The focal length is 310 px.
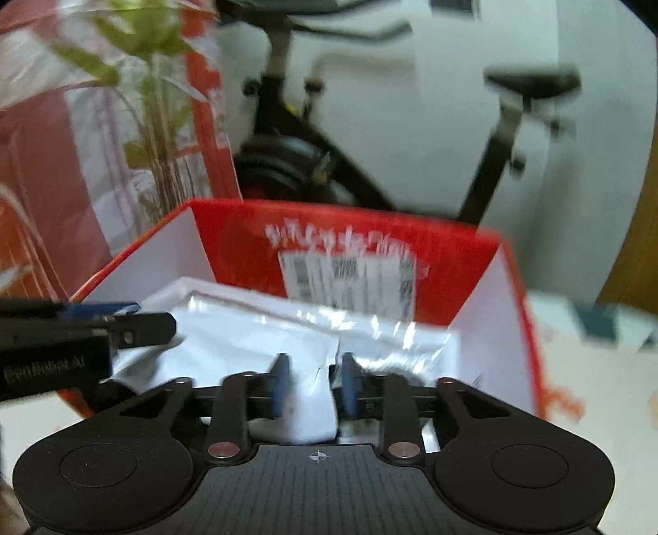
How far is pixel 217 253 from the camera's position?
1.034 ft

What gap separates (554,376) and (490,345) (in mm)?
156

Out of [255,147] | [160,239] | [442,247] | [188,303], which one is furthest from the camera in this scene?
[255,147]

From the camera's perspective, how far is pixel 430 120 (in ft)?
2.610

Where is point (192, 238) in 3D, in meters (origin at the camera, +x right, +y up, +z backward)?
(-0.129, 0.050, -0.300)

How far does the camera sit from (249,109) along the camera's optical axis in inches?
28.00

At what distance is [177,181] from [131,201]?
0.118 meters

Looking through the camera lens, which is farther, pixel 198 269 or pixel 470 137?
pixel 470 137

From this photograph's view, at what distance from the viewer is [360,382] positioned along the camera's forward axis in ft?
0.342

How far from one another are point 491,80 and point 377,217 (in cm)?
57.3

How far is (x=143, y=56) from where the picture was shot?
355 mm

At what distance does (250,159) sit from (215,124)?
0.583 feet

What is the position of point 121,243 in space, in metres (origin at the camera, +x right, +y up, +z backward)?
(-0.340, 0.076, -0.456)

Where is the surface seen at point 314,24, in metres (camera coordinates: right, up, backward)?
(-0.005, 0.847, -0.724)

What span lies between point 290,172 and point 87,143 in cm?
51.4

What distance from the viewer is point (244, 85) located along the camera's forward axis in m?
0.650

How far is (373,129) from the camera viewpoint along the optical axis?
0.876 metres

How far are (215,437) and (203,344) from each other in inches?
4.69

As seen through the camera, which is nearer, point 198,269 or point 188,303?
point 188,303

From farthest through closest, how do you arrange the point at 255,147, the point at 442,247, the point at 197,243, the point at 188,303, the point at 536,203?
the point at 536,203 > the point at 255,147 > the point at 197,243 > the point at 442,247 > the point at 188,303

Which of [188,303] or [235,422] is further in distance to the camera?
[188,303]

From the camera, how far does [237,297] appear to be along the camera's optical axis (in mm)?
200

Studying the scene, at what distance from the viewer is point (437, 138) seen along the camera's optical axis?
82.1cm
